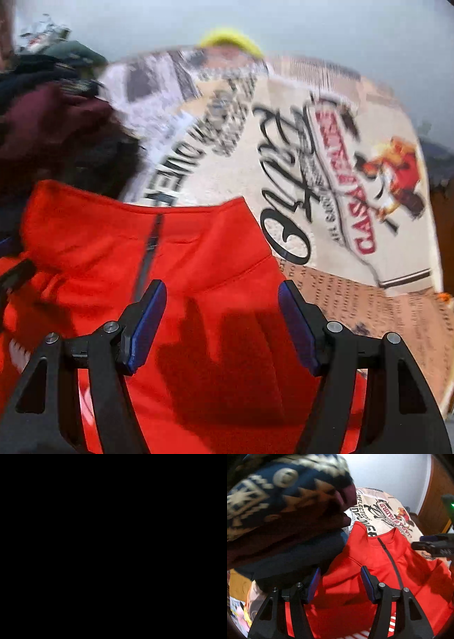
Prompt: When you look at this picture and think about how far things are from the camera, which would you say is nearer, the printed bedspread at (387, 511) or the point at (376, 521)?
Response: the point at (376, 521)

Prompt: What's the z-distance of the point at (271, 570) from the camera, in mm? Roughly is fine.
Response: about 99 mm

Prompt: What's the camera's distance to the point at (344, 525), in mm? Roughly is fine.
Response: about 133 mm

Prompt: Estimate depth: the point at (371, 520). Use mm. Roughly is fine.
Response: about 298 mm

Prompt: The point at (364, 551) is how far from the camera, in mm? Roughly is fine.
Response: about 136 mm

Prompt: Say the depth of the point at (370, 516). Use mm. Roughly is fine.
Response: about 350 mm

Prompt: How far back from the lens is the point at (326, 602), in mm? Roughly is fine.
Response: about 116 mm

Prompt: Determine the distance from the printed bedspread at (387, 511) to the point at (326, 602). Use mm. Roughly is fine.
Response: about 479 mm

